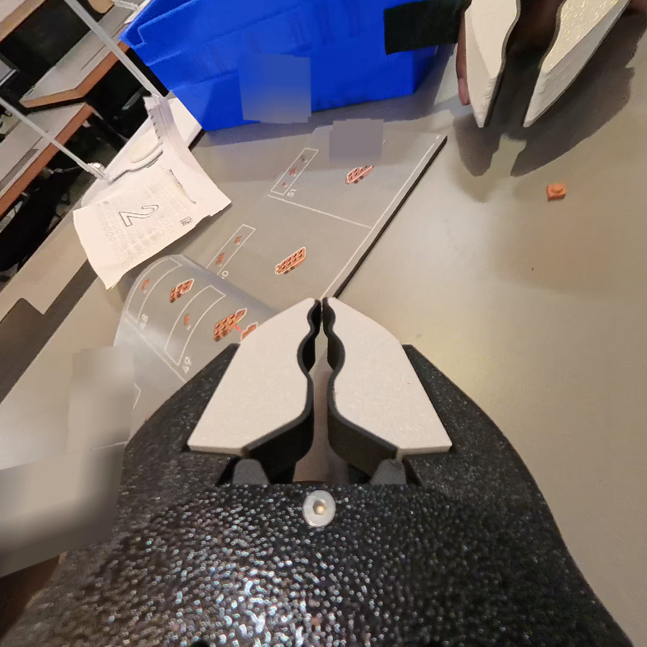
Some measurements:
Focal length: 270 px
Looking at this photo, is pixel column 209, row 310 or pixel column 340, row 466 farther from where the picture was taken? Pixel column 209, row 310.
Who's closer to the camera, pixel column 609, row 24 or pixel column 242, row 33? Pixel column 609, row 24.
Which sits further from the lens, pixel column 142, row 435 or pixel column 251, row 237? Pixel column 251, row 237.
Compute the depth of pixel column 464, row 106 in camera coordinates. Around 8.3 inches.
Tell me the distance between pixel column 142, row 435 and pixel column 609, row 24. Around 9.6 inches.
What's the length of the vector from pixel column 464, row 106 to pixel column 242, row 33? Around 7.7 inches.
